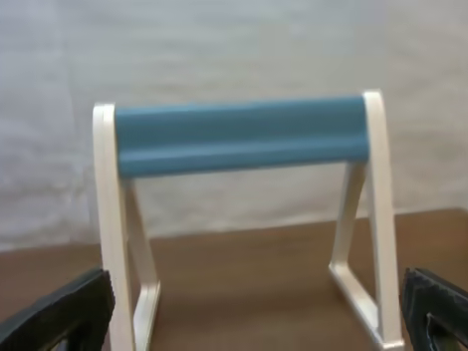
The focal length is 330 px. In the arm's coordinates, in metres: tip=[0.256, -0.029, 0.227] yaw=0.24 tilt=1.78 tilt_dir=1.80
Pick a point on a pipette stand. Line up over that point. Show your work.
Pipette stand: at (238, 137)
Going straight down, the gripper lands: below the image
Gap right in the image ~ -0.023 m
Gap up in the image ~ 0.250 m
Image right, in the arm's axes = (cos(yaw), sin(yaw)) = (cos(0.24), sin(0.24)) = (0.971, 0.238)
Image up, in the arm's axes = (-sin(yaw), cos(yaw)) = (-0.238, 0.971)
Move = gap right * image right + gap up * image up = -0.023 * (0.971, 0.238) + 0.250 * (-0.238, 0.971) = (-0.082, 0.237) m
Goal = tip + move = (0.256, -0.029) + (-0.082, 0.237) = (0.174, 0.208) m
Length of the move = sqrt((-0.082)**2 + 0.237**2) = 0.251 m
Lined up before the move (within 0.02 m)? 0.251 >= 0.02, so no
